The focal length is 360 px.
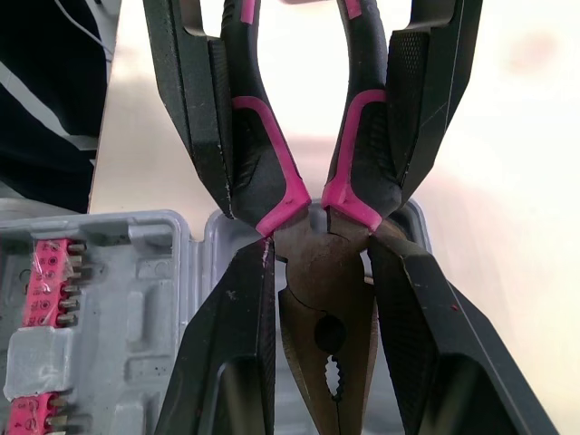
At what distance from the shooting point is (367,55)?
4.22 inches

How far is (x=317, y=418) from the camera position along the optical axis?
0.086m

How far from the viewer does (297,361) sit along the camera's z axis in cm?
8.9

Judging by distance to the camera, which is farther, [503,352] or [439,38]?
[439,38]

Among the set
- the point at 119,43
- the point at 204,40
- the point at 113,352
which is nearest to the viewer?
the point at 204,40

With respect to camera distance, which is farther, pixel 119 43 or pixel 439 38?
pixel 119 43

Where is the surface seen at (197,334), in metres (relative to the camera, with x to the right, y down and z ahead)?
(-0.017, 0.021, 0.063)

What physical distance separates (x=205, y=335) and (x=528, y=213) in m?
0.214

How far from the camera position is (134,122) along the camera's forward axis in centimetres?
23.8

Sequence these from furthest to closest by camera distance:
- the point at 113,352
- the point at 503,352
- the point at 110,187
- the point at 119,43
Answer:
the point at 119,43, the point at 110,187, the point at 113,352, the point at 503,352

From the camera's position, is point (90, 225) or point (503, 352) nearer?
point (503, 352)

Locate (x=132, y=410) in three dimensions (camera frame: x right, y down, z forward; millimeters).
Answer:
(-76, 90, 166)

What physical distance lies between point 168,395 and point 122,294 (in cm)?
15.8

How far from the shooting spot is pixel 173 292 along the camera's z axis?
0.180m

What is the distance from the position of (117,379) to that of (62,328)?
39mm

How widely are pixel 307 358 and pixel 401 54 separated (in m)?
0.081

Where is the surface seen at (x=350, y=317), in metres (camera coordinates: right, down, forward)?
(0.014, 0.025, 0.089)

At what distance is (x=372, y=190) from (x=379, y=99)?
2.9 centimetres

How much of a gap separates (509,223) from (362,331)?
162mm

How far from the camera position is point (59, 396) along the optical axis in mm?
174

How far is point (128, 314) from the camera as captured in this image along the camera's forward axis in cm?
18.7

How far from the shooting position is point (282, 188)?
9.7 centimetres

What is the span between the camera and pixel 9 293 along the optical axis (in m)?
0.200
